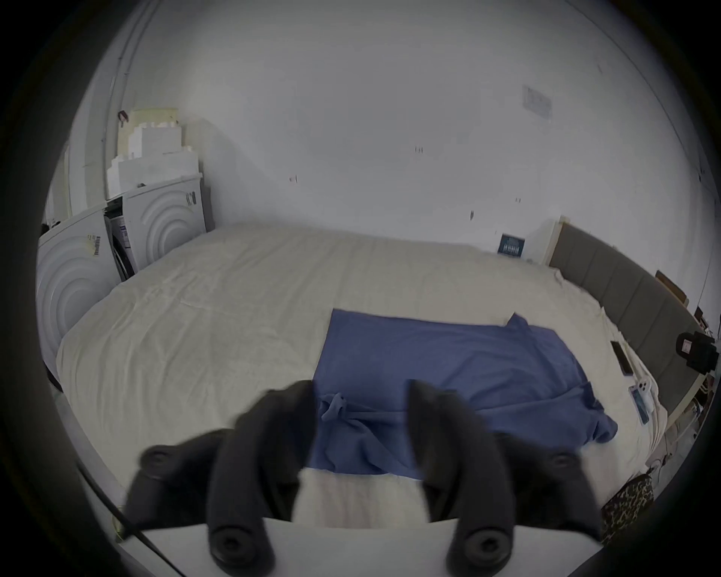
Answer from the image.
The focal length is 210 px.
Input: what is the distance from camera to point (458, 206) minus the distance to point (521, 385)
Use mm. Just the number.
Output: 681
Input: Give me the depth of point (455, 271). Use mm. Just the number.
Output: 755
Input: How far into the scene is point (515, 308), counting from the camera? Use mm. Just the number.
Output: 558
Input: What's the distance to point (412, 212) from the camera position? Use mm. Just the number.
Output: 1058
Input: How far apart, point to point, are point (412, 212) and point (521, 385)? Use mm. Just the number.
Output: 952
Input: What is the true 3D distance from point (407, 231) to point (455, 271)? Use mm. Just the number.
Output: 446
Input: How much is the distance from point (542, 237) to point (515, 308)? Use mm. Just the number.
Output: 875
